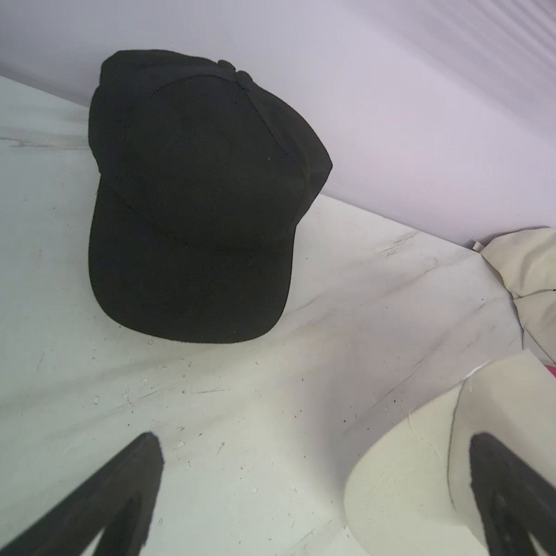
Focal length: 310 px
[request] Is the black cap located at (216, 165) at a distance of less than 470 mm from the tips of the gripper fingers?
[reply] Yes
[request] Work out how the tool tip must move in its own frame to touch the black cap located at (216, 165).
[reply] Left by 80 mm, up by 49 mm, forward by 190 mm
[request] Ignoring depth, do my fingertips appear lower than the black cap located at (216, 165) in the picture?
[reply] Yes
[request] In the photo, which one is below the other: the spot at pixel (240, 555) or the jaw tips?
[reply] The spot at pixel (240, 555)
